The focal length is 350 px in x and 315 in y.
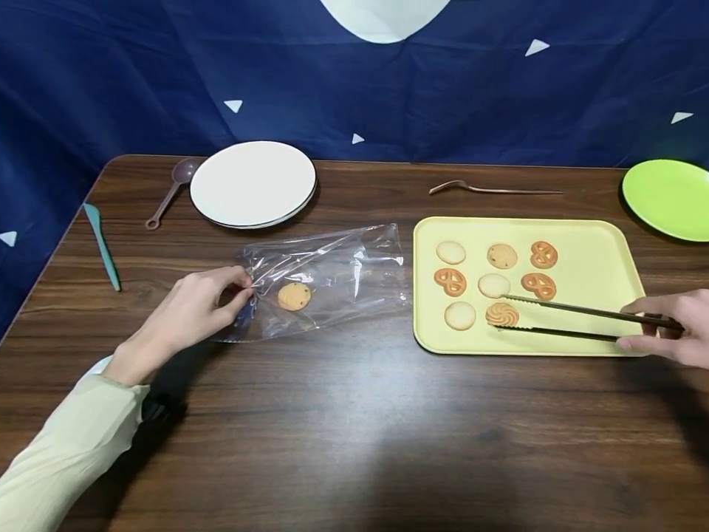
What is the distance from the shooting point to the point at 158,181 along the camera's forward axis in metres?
0.598

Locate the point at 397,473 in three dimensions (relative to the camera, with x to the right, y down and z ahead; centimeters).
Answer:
(4.7, 24.4, 36.7)

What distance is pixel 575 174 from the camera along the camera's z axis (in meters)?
0.549

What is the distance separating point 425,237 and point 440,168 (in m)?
0.162

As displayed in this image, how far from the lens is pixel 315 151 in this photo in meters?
0.583

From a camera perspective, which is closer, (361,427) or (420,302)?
(361,427)

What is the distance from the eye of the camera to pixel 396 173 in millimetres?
569

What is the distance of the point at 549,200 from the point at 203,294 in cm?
50.5

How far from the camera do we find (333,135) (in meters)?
0.552

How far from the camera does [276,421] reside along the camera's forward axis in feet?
1.324

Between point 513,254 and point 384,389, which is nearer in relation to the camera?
point 384,389

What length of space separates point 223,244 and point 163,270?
0.282 ft

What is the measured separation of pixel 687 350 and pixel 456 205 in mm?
349

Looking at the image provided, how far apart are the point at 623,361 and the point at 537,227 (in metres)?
0.228

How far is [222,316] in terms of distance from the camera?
0.399 meters

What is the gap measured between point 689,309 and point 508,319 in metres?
0.186

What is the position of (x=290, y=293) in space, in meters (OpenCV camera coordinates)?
(-0.081, 0.039, 0.471)

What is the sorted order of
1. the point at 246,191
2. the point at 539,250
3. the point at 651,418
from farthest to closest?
the point at 246,191 → the point at 539,250 → the point at 651,418

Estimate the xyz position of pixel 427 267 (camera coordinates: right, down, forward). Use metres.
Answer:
(0.102, 0.002, 0.473)

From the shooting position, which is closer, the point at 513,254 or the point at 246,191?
the point at 513,254

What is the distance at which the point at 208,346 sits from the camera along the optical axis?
17.95 inches

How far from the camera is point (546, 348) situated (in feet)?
1.338

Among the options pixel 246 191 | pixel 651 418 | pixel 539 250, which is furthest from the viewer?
pixel 246 191
